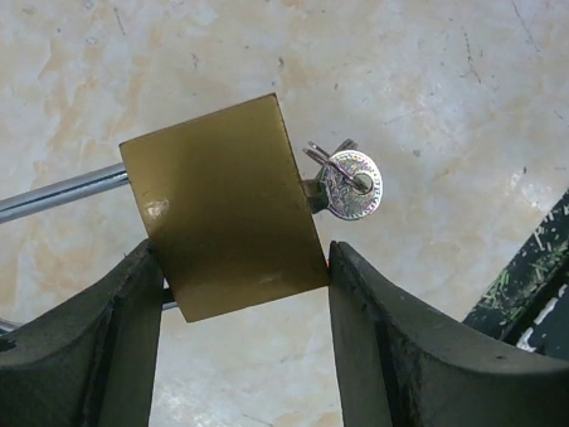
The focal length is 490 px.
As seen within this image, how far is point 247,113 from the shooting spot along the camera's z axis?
0.126m

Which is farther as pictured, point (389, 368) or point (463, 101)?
point (463, 101)

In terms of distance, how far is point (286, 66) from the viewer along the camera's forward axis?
0.999ft

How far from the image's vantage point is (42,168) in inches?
11.83

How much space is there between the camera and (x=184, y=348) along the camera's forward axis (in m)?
0.306

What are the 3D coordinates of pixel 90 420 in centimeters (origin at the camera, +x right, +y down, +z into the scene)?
(-3.1, 3.3, 7.8)

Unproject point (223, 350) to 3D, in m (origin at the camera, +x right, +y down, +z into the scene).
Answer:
(-0.038, 0.085, 0.307)

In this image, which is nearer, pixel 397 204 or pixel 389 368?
pixel 389 368

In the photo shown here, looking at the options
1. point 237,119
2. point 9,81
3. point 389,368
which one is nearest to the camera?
point 389,368

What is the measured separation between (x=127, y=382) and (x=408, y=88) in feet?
0.850

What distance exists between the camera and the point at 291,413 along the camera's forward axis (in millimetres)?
309

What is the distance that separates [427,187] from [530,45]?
10.8cm

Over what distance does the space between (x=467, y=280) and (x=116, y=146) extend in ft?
0.764

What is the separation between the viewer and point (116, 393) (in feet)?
0.305

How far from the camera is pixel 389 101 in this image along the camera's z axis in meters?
0.307

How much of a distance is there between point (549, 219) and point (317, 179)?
0.247m

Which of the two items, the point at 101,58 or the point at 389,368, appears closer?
the point at 389,368

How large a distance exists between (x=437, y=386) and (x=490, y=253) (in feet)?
0.875

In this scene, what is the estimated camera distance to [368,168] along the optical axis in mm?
135

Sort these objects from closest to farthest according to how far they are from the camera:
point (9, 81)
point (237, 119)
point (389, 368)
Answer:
point (389, 368), point (237, 119), point (9, 81)

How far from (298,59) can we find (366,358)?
0.780ft

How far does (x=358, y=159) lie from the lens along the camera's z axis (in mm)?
134

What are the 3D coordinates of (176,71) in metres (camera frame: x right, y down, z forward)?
(-0.068, -0.090, 0.302)
